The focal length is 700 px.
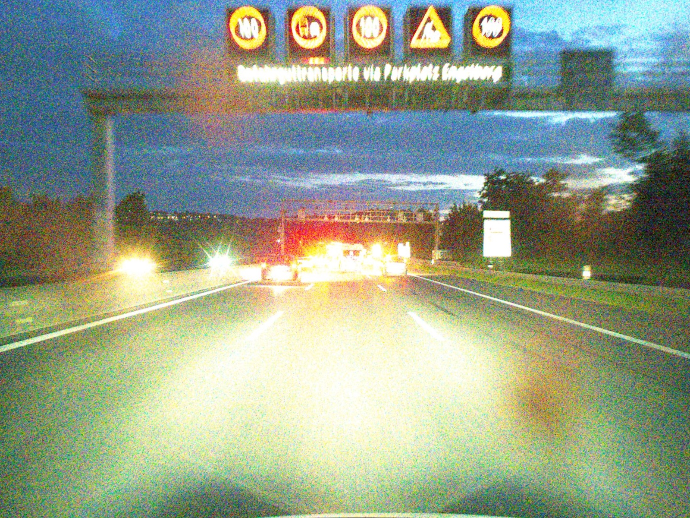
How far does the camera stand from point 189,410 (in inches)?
269

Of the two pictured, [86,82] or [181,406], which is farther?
[86,82]

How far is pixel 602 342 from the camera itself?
12482 millimetres

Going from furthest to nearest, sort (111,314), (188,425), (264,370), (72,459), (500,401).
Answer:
(111,314)
(264,370)
(500,401)
(188,425)
(72,459)

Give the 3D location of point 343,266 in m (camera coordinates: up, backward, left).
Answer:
(-0.62, -56.48, 0.12)

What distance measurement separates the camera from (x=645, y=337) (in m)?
13.5

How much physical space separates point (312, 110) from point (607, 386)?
52.0ft

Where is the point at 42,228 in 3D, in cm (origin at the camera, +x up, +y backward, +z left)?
(284, -6768, 2911)

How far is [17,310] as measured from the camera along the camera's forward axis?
12.9 metres

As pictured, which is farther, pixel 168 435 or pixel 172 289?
pixel 172 289

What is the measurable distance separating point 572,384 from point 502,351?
284 cm

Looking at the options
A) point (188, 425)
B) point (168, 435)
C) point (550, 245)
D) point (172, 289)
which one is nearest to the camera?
point (168, 435)

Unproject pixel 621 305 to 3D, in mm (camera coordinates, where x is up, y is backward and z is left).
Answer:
(-1454, -22462, -8997)

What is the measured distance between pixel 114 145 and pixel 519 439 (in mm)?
20006

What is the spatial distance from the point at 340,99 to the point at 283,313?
7.92m

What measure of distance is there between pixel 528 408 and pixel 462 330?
7.20 meters

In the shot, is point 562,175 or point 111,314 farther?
point 562,175

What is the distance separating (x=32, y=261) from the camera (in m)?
66.7

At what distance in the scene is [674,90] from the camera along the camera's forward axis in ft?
73.3

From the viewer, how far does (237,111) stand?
73.4ft

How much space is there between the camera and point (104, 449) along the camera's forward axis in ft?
17.9

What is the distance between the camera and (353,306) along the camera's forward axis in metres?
20.5

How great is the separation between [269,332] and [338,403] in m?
6.56
